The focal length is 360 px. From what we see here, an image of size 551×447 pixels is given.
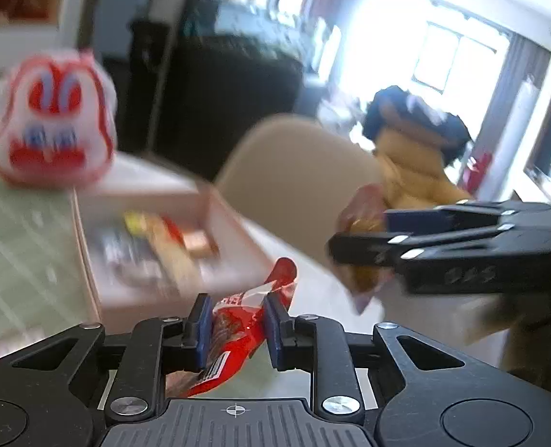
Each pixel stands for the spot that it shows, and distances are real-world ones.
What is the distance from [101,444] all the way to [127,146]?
2626 mm

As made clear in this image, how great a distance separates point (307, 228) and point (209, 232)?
1.277 feet

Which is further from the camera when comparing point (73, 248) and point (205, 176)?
point (205, 176)

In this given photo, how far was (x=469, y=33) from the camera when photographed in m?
3.55

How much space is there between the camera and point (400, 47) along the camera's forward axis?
3.99m

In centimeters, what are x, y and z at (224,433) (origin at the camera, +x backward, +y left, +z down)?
(-5.4, 0.8, 3.6)

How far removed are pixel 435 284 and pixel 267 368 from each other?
0.24m

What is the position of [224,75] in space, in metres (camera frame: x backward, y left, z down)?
(-2.172, 0.312, -0.956)

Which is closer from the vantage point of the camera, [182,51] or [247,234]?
[247,234]

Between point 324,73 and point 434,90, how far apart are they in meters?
2.51

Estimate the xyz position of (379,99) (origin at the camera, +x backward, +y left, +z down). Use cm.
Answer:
(-220.7, -69.9, -80.4)

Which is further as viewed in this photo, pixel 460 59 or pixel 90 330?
pixel 460 59

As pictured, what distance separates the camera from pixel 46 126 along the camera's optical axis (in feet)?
1.43

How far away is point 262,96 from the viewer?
6.958 ft

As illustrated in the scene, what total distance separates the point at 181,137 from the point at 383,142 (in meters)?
1.42

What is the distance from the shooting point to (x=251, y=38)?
2.18 m

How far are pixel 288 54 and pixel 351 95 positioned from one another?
244.0 cm

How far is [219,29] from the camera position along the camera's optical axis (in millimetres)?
2240

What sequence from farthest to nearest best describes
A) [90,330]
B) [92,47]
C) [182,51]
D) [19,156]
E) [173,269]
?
1. [92,47]
2. [182,51]
3. [19,156]
4. [173,269]
5. [90,330]

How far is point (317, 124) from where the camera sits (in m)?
0.88

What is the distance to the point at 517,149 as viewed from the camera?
140.86 inches

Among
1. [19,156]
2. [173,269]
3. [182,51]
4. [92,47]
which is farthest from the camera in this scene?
[92,47]

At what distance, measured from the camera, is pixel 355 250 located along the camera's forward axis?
191 mm
